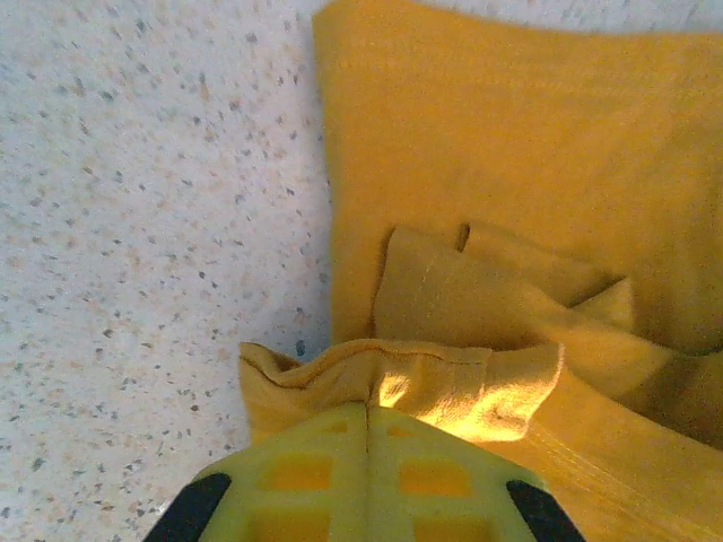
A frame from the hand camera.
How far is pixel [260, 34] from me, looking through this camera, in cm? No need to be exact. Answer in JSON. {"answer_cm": 15}
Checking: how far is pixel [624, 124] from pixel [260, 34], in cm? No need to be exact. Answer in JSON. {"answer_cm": 13}
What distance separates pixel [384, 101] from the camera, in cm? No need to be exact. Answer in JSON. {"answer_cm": 15}
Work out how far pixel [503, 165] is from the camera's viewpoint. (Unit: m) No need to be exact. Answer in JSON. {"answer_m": 0.15}
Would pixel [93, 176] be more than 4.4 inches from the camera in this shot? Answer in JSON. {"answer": true}
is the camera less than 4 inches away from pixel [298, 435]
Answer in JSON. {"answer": true}
